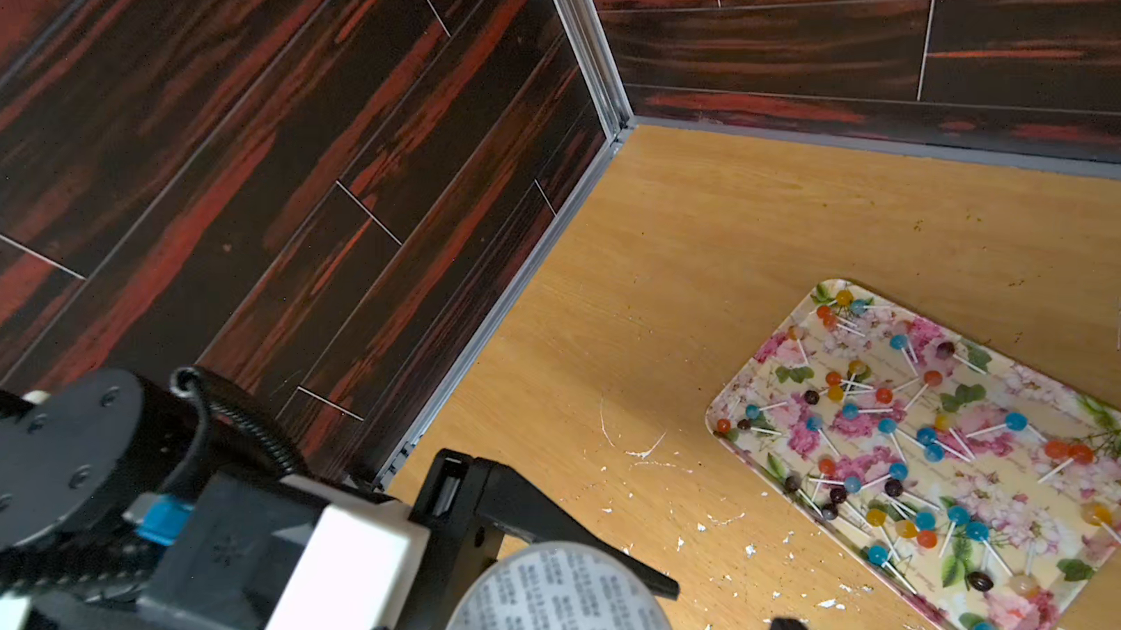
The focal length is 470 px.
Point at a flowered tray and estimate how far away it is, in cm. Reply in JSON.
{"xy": [1049, 550], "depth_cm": 35.8}
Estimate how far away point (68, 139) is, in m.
0.405
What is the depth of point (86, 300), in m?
0.449
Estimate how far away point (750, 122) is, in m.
0.690
